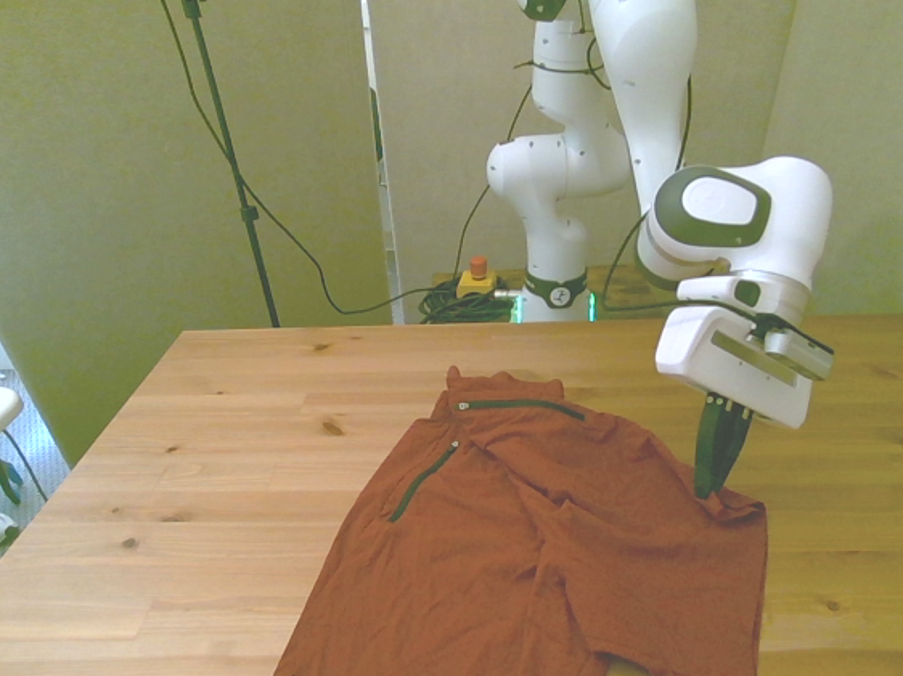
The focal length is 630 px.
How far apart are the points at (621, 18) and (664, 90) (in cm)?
9.3
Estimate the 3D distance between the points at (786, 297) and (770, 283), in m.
0.021
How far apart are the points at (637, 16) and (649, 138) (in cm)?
13.7
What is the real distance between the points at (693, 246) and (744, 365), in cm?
12.7
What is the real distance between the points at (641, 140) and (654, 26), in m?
0.127
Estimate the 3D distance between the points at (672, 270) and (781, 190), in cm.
13.0
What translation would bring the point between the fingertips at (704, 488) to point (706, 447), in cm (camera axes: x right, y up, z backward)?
0.1, 4.1, 0.2
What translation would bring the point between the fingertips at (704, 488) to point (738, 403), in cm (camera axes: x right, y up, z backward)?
3.3, 8.4, 0.1
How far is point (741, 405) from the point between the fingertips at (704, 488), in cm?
9.0
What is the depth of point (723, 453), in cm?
61.5
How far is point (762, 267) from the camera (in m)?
0.607
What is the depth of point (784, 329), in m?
0.612
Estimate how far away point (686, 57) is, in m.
0.691
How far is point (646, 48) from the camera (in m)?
0.675
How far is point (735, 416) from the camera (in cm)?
62.0
